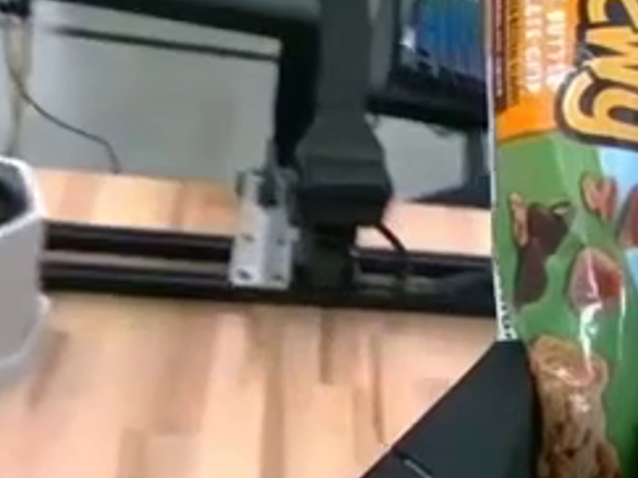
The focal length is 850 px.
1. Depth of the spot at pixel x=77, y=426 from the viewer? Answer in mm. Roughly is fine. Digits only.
748
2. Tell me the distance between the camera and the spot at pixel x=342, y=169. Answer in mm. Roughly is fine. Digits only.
759
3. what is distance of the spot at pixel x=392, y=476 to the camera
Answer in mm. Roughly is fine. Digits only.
70
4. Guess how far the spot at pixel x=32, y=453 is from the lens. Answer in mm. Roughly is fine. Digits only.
724
